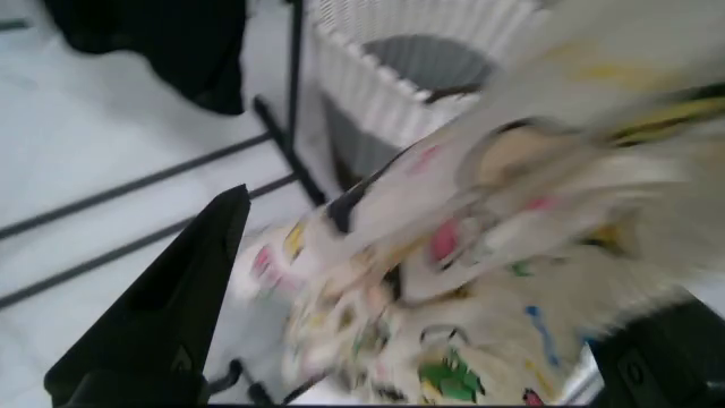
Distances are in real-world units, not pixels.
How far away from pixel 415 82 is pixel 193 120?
0.583 metres

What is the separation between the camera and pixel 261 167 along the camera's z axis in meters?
0.934

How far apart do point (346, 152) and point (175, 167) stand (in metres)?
0.432

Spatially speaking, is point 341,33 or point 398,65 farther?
point 398,65

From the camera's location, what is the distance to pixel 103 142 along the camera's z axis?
873mm

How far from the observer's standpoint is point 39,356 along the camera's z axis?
2.132 feet

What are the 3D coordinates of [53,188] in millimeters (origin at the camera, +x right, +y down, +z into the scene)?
(-669, -42, 795)

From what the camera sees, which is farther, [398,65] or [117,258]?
[398,65]

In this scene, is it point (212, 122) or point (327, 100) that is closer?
point (327, 100)

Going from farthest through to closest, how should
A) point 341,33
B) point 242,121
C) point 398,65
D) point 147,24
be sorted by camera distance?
point 242,121
point 398,65
point 341,33
point 147,24

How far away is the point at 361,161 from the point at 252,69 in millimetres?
570

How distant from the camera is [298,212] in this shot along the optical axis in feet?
2.946

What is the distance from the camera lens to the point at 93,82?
945 millimetres

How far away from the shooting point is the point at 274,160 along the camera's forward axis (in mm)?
951

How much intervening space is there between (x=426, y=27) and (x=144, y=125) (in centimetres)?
72.3

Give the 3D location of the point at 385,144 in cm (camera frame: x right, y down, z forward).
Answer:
(4.7, -11.2, 65.5)

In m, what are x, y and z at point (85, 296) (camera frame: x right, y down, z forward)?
(-0.535, 0.173, 0.710)

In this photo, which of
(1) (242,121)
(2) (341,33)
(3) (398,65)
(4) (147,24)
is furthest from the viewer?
(1) (242,121)

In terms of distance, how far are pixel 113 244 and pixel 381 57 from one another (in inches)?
27.67

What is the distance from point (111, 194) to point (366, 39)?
0.655 metres

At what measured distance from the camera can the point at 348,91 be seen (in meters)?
0.626

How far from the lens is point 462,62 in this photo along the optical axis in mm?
851

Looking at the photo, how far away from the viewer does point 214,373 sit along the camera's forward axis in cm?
69.9
